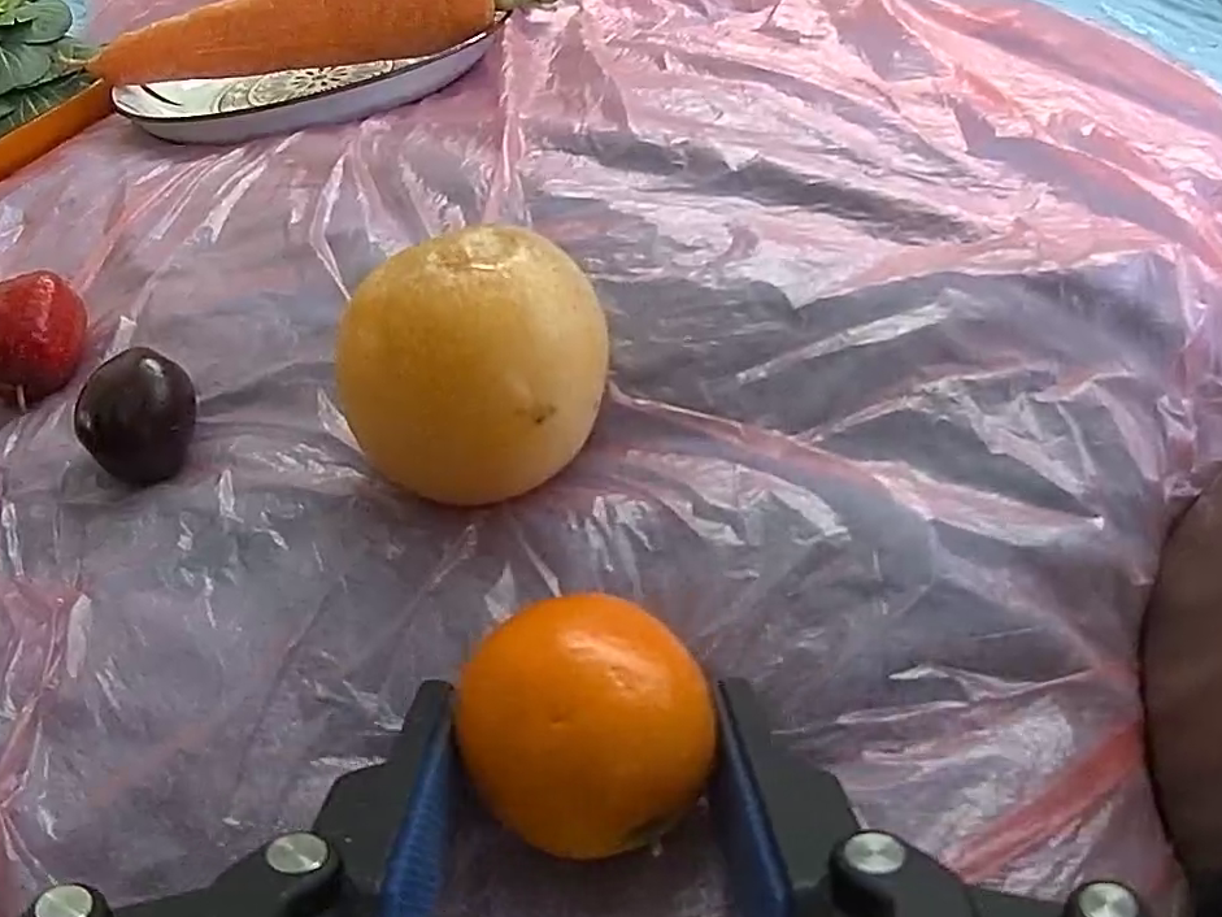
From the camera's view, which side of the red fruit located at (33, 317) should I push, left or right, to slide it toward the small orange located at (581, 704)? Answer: left
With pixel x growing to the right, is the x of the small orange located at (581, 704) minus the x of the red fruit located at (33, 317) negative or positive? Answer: positive
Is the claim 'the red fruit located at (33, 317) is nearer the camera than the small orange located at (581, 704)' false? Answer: yes
